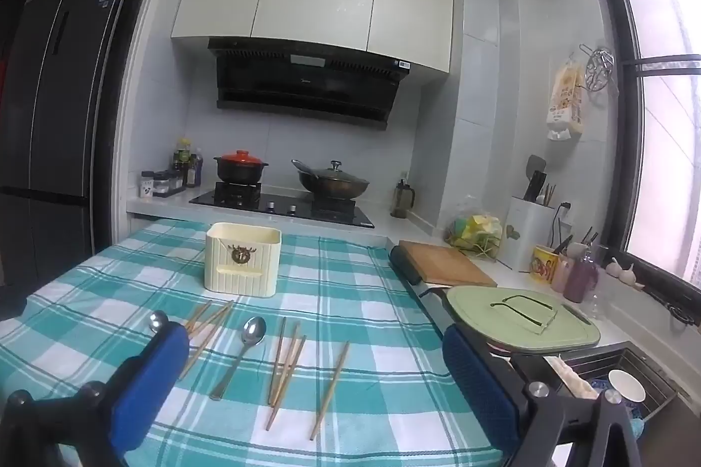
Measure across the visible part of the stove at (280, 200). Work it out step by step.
Real size ≈ 69.5 cm
Edges: (211, 191), (363, 212)
Size in pixels = √((363 - 211)² + (212 - 191)²) = 153 px
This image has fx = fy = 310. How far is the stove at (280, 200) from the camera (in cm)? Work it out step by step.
Depth = focal length · real size / size in pixels = 310 · 69.5 / 153 = 140.8 cm
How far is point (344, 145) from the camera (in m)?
1.567
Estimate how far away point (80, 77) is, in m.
0.856
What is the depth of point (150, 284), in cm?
60.2
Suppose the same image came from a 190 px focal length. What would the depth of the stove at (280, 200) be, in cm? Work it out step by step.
Depth = focal length · real size / size in pixels = 190 · 69.5 / 153 = 86.3 cm
